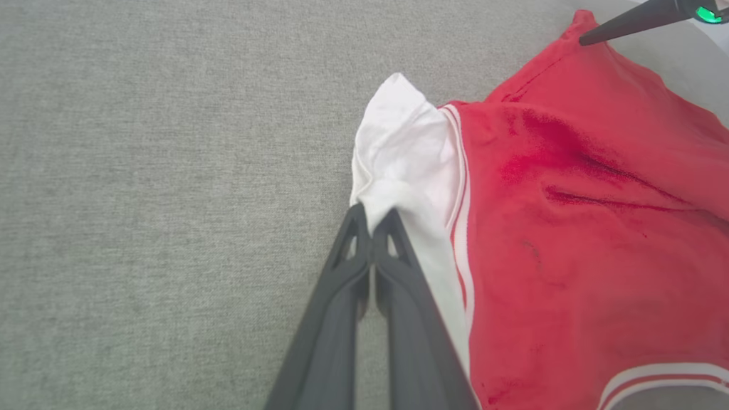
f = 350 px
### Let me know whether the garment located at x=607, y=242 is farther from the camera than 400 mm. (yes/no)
No.

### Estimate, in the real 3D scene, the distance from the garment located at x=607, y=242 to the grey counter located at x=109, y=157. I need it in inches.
Approximately 11.5 in.

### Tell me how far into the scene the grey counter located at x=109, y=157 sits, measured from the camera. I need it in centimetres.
Approximately 17.6 cm.

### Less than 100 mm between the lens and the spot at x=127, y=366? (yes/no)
No.

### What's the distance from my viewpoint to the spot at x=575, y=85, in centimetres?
Approximately 25.9 cm.

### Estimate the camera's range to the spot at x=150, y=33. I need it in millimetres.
Approximately 216 mm.

